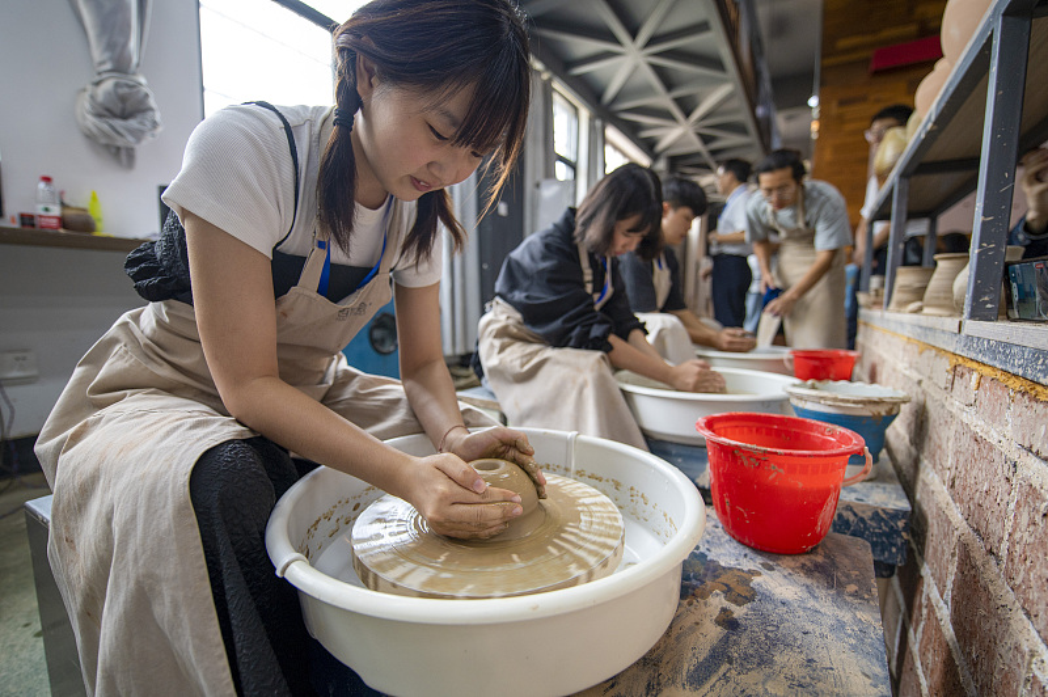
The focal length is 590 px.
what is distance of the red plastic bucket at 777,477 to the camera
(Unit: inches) Maybe 35 inches.
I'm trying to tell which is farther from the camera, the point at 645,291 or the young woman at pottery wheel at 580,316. The point at 645,291 is further away.
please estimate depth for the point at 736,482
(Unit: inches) The depth is 37 inches.
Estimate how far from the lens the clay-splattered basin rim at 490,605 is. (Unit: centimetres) That's 59 centimetres.
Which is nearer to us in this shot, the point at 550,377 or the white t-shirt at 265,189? That would be the white t-shirt at 265,189.
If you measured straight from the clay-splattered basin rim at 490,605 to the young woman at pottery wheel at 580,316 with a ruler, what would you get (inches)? It comes to 48 inches.
